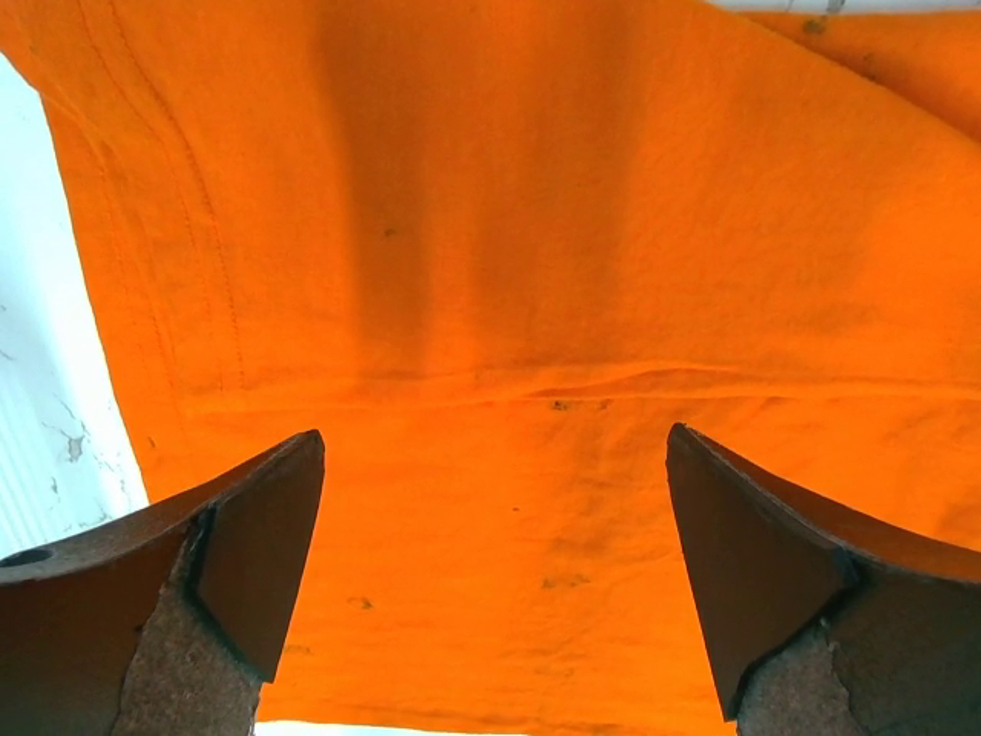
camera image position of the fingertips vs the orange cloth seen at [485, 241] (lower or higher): lower
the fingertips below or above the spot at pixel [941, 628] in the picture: above
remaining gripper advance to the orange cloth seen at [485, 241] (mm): 64
